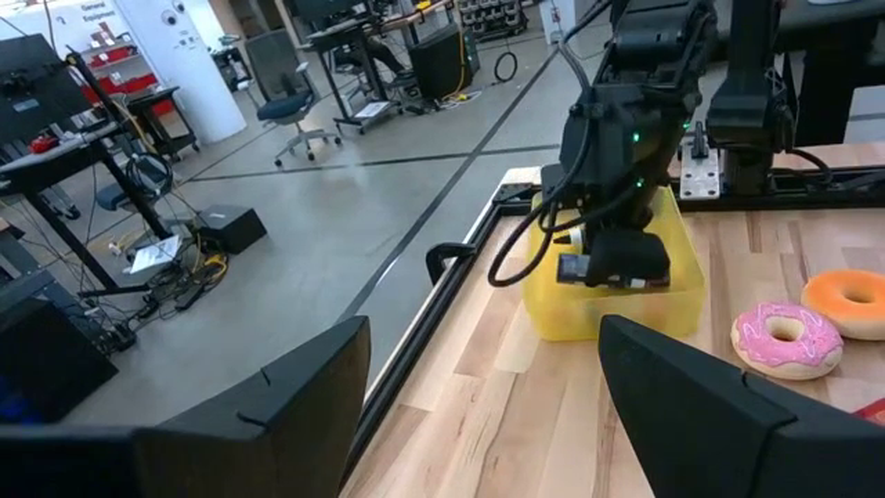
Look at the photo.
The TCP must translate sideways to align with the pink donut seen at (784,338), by 31.0 cm to the right.
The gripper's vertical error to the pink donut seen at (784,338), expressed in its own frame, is 16.4 cm down.
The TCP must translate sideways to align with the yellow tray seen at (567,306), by 11.9 cm to the right.
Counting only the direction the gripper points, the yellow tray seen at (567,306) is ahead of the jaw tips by 33.9 cm.
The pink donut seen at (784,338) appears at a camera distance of 42.1 cm.
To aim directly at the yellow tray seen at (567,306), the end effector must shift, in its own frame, down.
